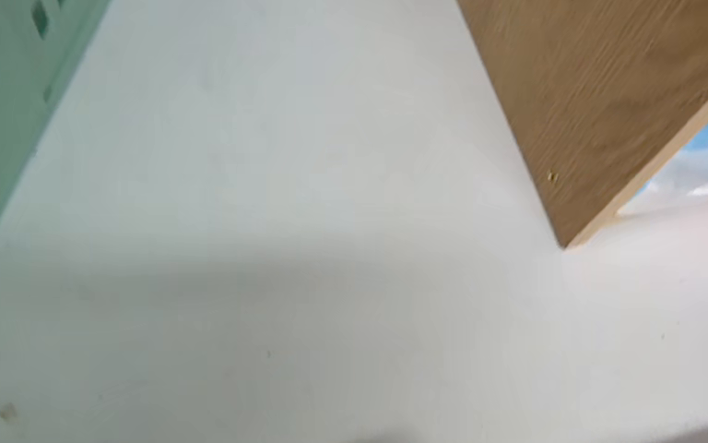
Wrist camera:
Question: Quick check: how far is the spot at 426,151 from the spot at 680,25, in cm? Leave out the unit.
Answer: 12.5

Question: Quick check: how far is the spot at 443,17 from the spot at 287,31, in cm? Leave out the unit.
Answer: 7.2

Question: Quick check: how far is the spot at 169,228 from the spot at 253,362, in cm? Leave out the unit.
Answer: 5.4

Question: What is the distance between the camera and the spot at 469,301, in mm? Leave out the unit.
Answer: 250

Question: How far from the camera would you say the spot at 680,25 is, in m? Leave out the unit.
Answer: 0.173

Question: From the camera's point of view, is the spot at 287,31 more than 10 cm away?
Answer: Yes.

